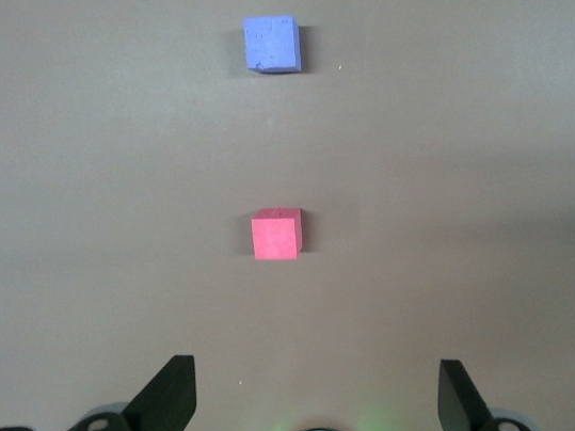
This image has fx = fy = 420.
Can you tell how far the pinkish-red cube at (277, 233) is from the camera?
Roughly 57.0 centimeters
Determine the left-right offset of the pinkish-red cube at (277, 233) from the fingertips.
8.1 centimeters to the left
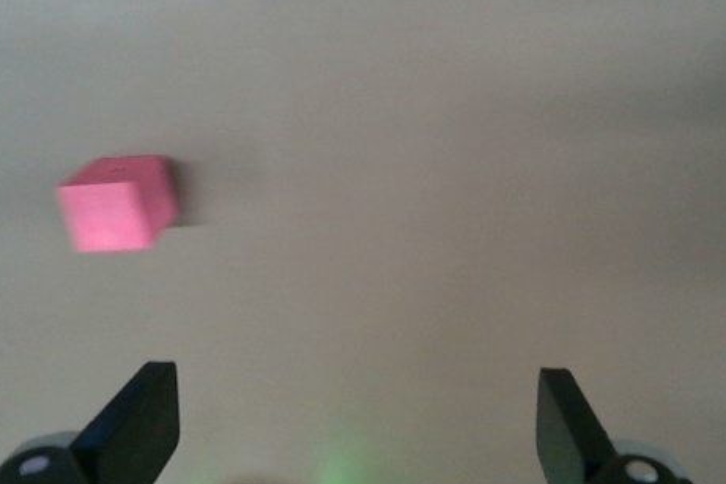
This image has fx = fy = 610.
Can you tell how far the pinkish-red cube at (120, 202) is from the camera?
Roughly 47.6 centimeters
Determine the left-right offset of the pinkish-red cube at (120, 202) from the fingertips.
20.7 centimeters to the left
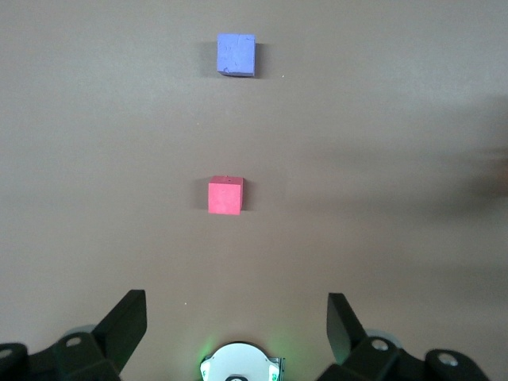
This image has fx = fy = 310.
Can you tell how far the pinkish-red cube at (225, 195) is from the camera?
Roughly 57.2 centimeters
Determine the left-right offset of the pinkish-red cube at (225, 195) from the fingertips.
4.7 centimeters to the left
